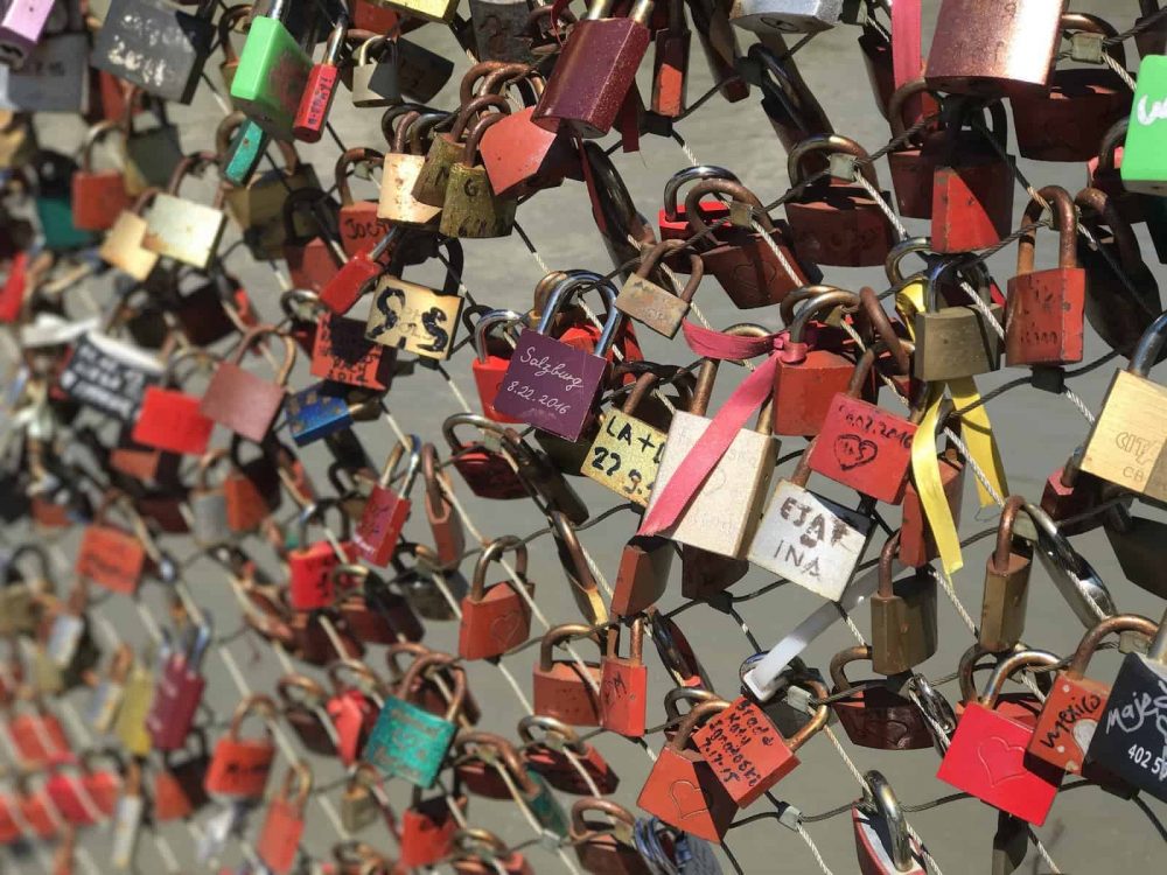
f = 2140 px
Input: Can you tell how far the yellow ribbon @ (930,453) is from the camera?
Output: 30.5 inches.
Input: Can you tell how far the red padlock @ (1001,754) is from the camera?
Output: 31.0 inches.
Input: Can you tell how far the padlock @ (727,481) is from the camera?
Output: 31.9 inches.
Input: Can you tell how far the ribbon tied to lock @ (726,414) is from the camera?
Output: 31.8 inches.
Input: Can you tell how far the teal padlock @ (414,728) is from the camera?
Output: 39.1 inches.
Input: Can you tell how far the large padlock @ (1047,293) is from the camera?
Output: 29.3 inches.
